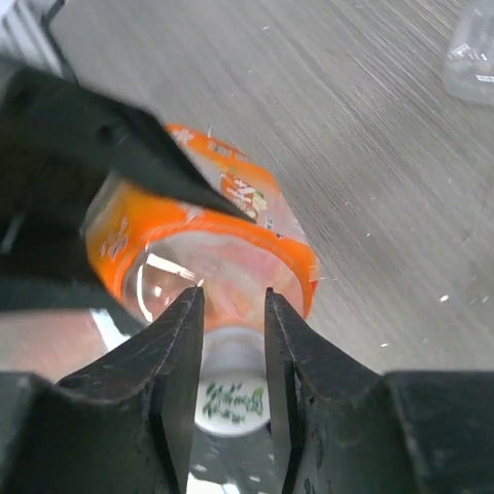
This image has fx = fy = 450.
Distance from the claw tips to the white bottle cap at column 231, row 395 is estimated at 31 millimeters.
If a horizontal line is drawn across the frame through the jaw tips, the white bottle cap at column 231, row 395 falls below it.
